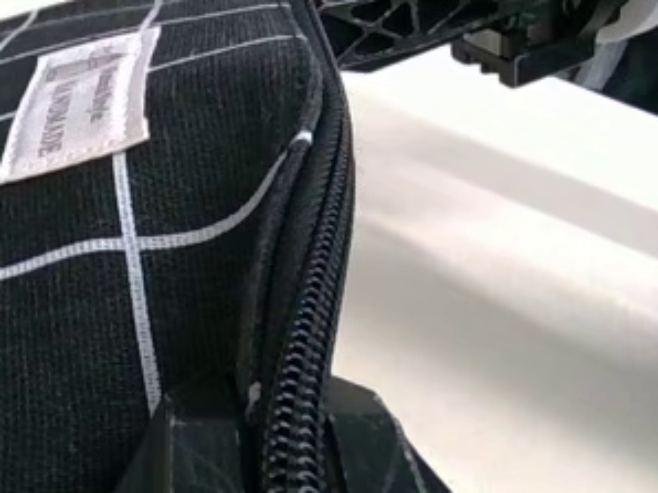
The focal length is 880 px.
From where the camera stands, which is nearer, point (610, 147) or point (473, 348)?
point (473, 348)

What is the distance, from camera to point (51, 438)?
0.318 ft

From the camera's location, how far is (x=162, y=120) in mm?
137

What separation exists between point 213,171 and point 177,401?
47mm

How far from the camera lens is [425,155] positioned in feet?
1.410

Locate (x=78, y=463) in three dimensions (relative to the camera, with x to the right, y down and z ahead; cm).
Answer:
(-2.8, 2.4, 9.4)

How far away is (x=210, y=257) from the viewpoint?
11.3 cm

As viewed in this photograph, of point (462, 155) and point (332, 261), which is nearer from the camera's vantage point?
point (332, 261)

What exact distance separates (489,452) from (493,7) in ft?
0.377

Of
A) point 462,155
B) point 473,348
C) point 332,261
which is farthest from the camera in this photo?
point 462,155

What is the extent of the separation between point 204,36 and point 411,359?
125mm

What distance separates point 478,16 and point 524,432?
110 mm

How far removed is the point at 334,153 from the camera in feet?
0.365

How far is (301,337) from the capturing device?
0.269 ft

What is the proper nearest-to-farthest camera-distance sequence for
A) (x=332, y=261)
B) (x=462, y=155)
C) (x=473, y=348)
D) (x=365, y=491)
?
(x=365, y=491) < (x=332, y=261) < (x=473, y=348) < (x=462, y=155)

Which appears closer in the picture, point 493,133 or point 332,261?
point 332,261

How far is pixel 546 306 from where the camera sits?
321 millimetres

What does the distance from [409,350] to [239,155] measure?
0.145 meters

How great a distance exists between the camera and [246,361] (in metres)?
0.089

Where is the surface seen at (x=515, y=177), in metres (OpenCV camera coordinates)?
(0.087, -0.032, 0.443)

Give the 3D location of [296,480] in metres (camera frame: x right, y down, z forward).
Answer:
(-0.002, 0.019, 0.069)

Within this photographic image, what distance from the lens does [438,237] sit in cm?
34.5

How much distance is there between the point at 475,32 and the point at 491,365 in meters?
0.095
